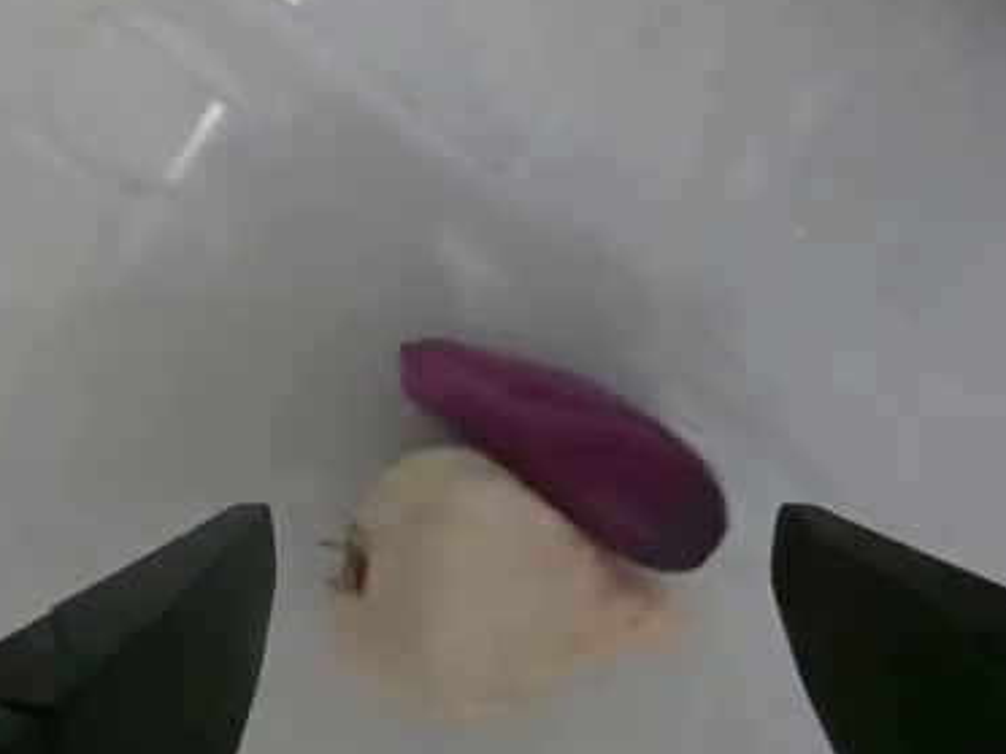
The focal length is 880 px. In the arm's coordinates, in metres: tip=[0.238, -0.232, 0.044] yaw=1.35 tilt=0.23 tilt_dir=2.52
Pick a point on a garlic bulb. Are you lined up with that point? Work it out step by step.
Garlic bulb: pixel (485, 606)
Going straight down, the gripper lands at: (499, 486)
Gap right in the image ≈ -0.004 m
Gap up in the image ≈ -0.016 m
Image right, in the arm's axes = (cos(yaw), sin(yaw)) = (cos(1.35), sin(1.35)) = (0.219, 0.976)
Image up, in the arm's axes = (-sin(yaw), cos(yaw)) = (-0.976, 0.219)
Move = gap right × image right + gap up × image up = -0.004 × (0.219, 0.976) + (-0.016) × (-0.976, 0.219) = (0.015, -0.007) m
Goal = tip + move = (0.238, -0.232) + (0.015, -0.007) = (0.253, -0.239) m
Length of the move = √(0.015² + (-0.007)²) = 0.017 m
Lined up (within 0.02 m)? 0.017 < 0.02, so yes
